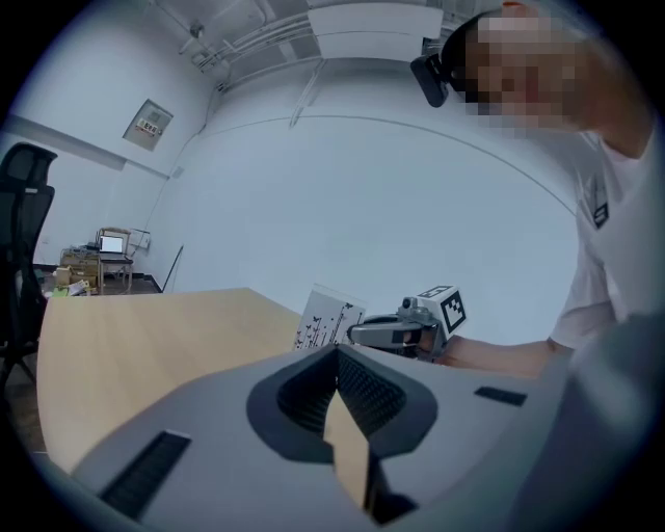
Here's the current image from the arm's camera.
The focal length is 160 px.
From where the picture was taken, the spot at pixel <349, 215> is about 0.788m away.
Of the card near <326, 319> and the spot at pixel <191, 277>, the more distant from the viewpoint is the spot at pixel <191, 277>.
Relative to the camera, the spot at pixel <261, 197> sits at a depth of 0.919m.
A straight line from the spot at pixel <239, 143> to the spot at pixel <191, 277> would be 1.211m long.
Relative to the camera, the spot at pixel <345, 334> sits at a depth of 0.207m.
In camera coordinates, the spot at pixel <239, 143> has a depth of 1.005m.
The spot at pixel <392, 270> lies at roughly 0.736m from the camera.
